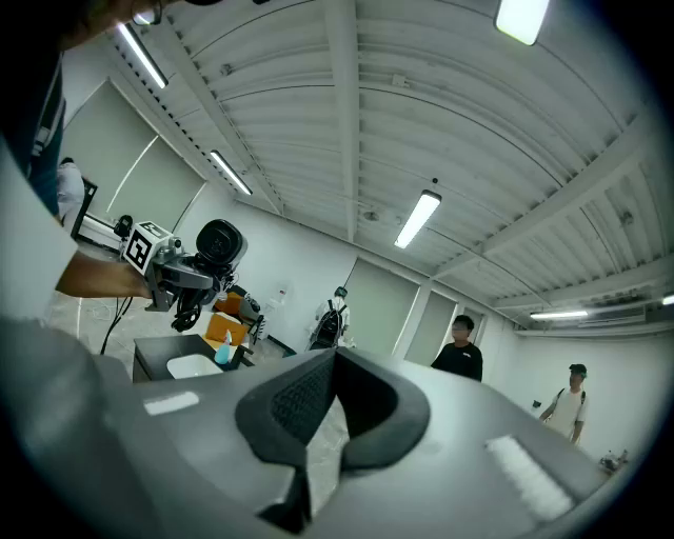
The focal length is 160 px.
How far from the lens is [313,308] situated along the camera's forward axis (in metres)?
3.444

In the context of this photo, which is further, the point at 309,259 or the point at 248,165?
the point at 309,259

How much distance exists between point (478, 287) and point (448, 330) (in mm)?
1172

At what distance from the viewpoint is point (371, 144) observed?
134.7 cm

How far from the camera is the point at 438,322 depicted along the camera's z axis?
3.195m

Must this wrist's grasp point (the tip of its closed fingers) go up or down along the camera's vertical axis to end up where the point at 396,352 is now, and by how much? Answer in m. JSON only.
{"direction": "down", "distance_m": 1.717}

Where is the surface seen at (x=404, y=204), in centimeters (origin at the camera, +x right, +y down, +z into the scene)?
(90.3, -86.5, 194.1)

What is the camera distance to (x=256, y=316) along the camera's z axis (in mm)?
2559

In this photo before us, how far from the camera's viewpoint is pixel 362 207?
2.484 metres

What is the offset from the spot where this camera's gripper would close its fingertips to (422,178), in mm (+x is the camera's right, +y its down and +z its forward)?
(914, -1019, 1325)

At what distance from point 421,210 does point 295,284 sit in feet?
9.741

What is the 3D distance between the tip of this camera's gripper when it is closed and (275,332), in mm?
3815

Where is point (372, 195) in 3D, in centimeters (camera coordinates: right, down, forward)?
(49.1, -103.7, 207.4)

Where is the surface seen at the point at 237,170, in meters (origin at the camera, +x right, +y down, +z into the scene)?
(-2.219, -2.227, 2.876)

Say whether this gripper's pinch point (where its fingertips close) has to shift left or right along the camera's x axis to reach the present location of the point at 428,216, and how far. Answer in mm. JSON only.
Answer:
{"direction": "right", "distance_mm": 940}

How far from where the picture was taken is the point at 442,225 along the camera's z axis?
1.920 m

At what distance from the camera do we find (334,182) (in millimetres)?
2186

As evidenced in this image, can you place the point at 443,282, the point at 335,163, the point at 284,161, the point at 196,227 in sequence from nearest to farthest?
1. the point at 335,163
2. the point at 284,161
3. the point at 443,282
4. the point at 196,227

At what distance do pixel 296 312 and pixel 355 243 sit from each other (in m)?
2.008

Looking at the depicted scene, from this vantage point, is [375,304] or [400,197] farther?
[375,304]

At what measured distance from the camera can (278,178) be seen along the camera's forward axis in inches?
104.12

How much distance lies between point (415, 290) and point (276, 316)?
3266mm

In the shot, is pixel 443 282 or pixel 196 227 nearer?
pixel 443 282

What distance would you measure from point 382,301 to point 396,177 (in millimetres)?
2594

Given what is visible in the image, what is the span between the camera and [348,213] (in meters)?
2.453

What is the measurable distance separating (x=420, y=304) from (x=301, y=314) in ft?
8.717

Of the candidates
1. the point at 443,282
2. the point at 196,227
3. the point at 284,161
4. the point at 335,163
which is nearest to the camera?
the point at 335,163
